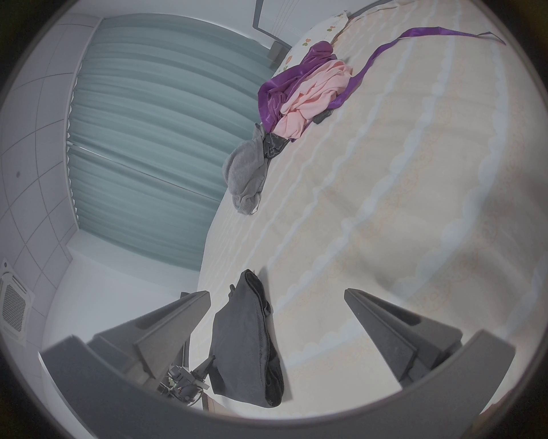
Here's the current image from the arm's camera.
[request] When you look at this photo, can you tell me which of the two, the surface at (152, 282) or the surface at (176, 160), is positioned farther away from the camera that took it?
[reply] surface at (152, 282)
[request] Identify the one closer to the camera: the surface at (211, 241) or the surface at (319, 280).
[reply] surface at (319, 280)
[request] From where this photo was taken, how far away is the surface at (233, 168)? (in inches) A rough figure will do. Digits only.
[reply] 17
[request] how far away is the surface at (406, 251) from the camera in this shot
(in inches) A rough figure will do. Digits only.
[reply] 3
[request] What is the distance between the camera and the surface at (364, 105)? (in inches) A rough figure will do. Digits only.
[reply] 6
